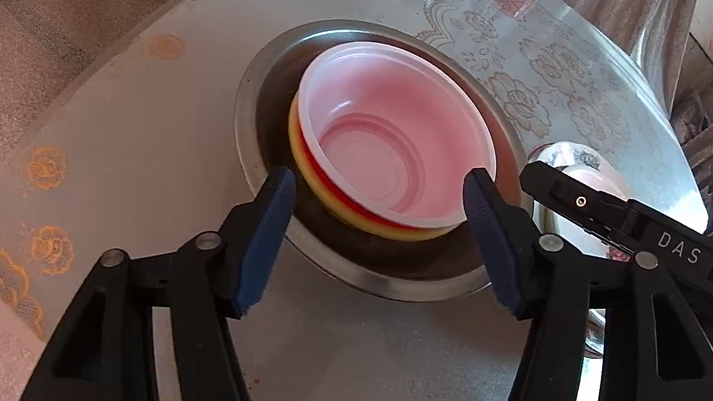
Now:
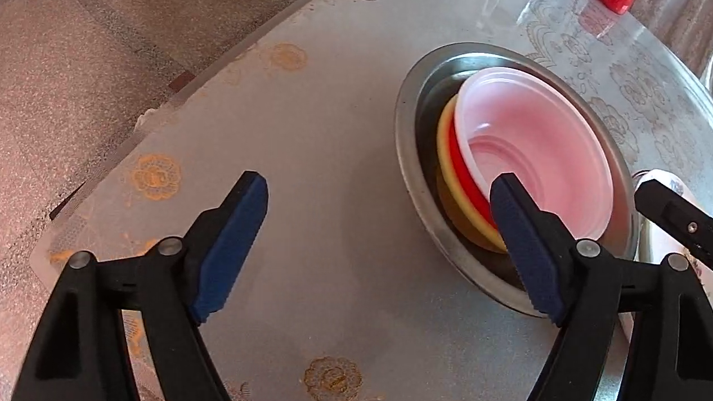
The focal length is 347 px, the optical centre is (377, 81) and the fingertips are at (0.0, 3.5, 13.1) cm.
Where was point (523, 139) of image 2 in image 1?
[397, 115]
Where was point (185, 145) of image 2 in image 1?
[71, 137]
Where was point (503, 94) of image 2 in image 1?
[366, 69]
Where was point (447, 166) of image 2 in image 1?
[297, 148]
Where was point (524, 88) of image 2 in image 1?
[390, 62]
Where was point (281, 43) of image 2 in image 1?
[160, 34]
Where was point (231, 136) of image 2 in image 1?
[110, 126]
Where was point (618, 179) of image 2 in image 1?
[507, 154]
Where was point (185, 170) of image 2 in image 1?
[70, 159]
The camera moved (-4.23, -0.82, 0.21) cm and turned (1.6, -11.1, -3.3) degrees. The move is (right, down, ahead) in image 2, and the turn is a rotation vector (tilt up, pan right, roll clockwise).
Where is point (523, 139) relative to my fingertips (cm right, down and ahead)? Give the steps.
In image 1: (397, 115)
Lens distortion: too large to triangulate
Depth by eye: about 21.6 cm
Right of the camera: about 9.8 cm
Down from the camera: about 3.9 cm
From the fingertips = (right, down, depth) - fingertips = (9.8, 3.9, 21.6) - (0.0, 3.5, 13.1) = (9.8, 0.4, 8.5) cm
Would closing now pinch that exact spot? no
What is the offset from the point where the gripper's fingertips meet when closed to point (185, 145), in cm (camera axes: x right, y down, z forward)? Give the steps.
In image 1: (71, 137)
Lens distortion: too large to triangulate
Depth by eye: about 16.4 cm
Right of the camera: about -10.3 cm
Down from the camera: about 3.5 cm
From the fingertips = (right, down, depth) - fingertips = (-10.3, 3.5, 16.4) - (0.0, 3.5, 13.1) = (-10.3, 0.0, 3.3) cm
Would closing now pinch that exact spot? no
